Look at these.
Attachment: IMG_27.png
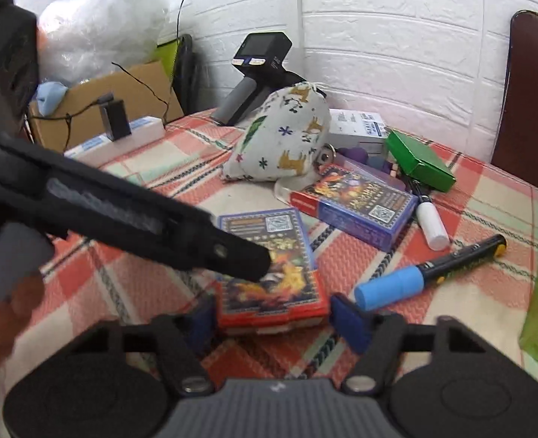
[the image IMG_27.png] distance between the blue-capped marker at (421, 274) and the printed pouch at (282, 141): 6in
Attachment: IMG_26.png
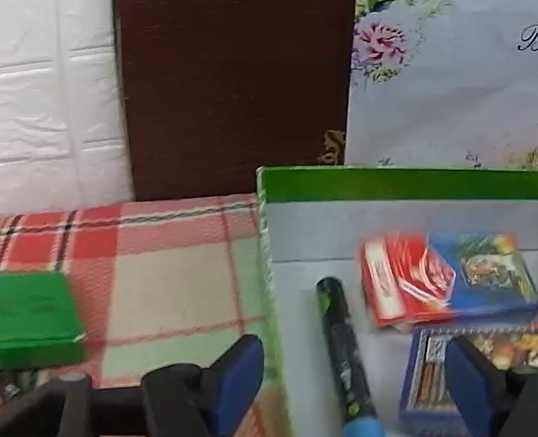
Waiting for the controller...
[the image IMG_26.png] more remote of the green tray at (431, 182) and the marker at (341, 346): the green tray
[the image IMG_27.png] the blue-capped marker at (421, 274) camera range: 6in
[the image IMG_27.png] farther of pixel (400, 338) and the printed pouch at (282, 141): the printed pouch at (282, 141)
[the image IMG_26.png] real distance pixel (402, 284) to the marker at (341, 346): 2in
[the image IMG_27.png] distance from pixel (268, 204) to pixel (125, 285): 5in
